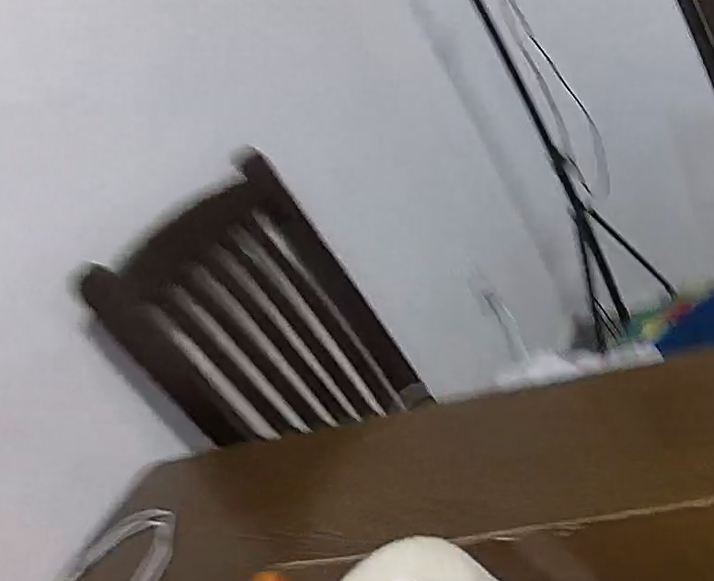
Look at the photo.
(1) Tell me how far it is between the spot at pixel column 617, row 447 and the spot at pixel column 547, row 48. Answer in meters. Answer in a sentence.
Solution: The distance separating the spot at pixel column 617, row 447 and the spot at pixel column 547, row 48 is roughly 1.4 m.
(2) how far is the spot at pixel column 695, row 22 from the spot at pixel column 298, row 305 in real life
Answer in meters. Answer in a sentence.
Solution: Taking depth into account, the spot at pixel column 298, row 305 and the spot at pixel column 695, row 22 are 1.2 m apart.
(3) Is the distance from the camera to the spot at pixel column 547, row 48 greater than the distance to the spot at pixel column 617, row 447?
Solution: Yep
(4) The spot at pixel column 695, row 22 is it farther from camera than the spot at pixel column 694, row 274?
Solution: Nope
